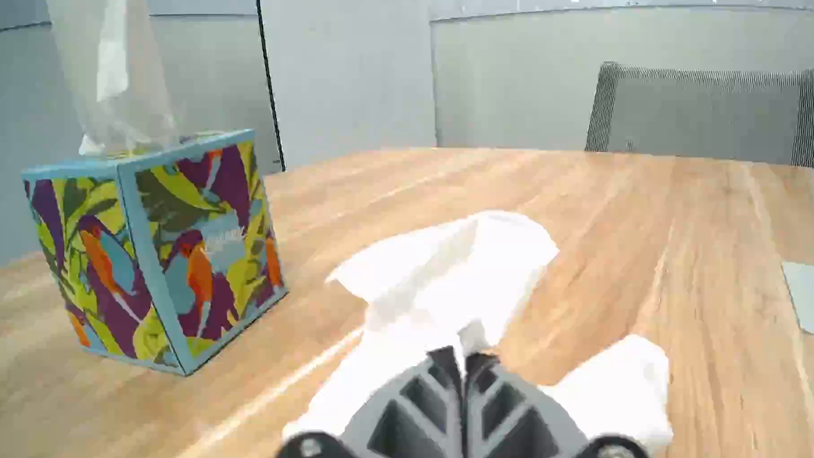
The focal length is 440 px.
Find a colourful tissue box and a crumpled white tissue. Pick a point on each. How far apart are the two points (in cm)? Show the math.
Colourful tissue box: at (152, 253), depth ≈ 22.2 cm
Crumpled white tissue: at (451, 278), depth ≈ 15.0 cm
Gap in the image plane ≈ 16.5 cm
Depth gap = 22.2 - 15.0 = 7.2 cm
Total distance = √(gap in the image plane² + depth gap²) = √(16.5² + 7.2²) = 18.0 cm
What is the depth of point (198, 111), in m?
1.823
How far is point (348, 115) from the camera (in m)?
2.247
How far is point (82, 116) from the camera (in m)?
0.230
